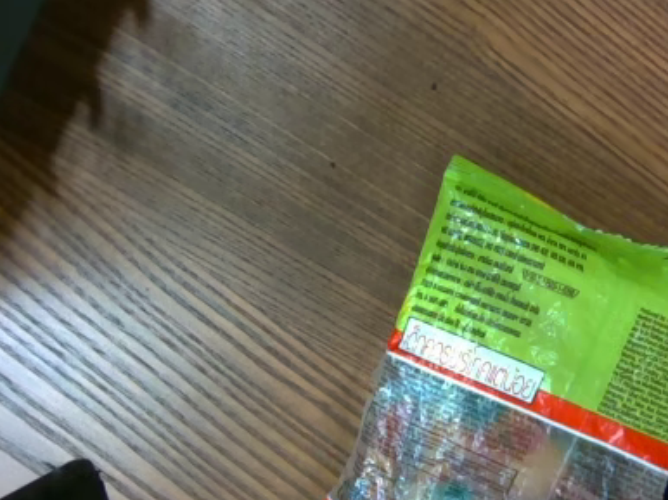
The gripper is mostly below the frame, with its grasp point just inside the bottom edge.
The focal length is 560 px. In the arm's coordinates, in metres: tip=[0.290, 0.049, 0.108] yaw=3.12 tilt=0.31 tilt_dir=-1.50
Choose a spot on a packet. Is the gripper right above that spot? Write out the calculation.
Packet: pixel (592, 353)
Where the gripper would land: (397, 342)
Gap right in the picture ≈ 0.066 m
Gap up in the picture ≈ -0.001 m
Picture right, in the arm's axes = (cos(yaw), sin(yaw)) = (cos(3.12), sin(3.12)) = (-1.000, 0.022)
Picture up, in the arm's axes = (-sin(yaw), cos(yaw)) = (-0.022, -1.000)
Move = gap right × picture right + gap up × picture up = 0.066 × (-1.000, 0.022) + (-0.001) × (-0.022, -1.000) = (-0.066, 0.002) m
Goal = tip + move = (0.290, 0.049) + (-0.066, 0.002) = (0.224, 0.051) m
Length of the move = √((-0.066)² + 0.002²) = 0.066 m
Lined up (within 0.02 m)? 0.066 ≥ 0.02, so no
